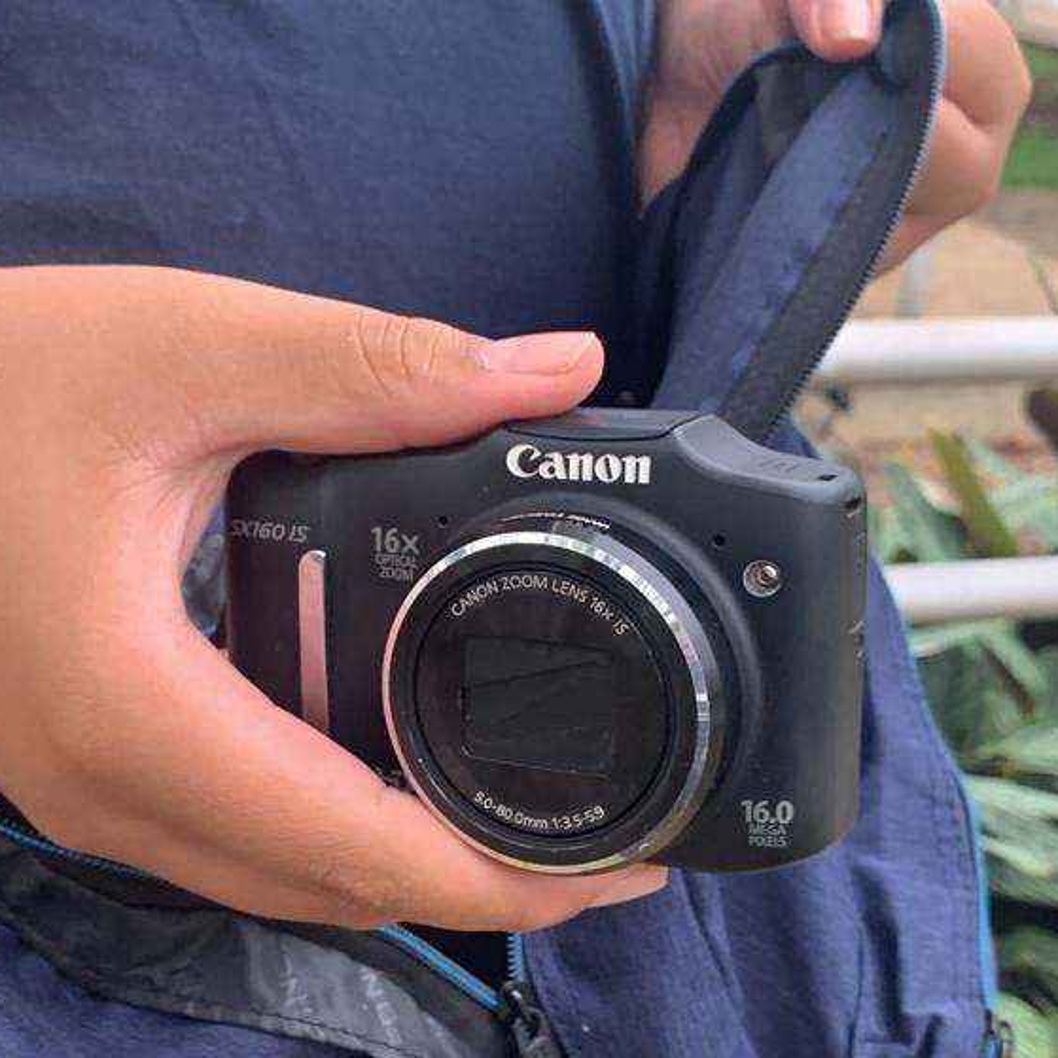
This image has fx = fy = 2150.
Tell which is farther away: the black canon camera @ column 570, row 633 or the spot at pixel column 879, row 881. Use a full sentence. Given the black canon camera @ column 570, row 633 and the spot at pixel column 879, row 881, the farther one from the lens is the spot at pixel column 879, row 881.
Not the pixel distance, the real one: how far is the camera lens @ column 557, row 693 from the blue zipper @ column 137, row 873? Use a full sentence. The Euclidean distance from the camera lens @ column 557, row 693 to the blue zipper @ column 137, row 873 measures 91 millimeters.
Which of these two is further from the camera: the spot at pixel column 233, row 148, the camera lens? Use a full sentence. For the spot at pixel column 233, row 148 versus the camera lens, the deeper object is the spot at pixel column 233, row 148.
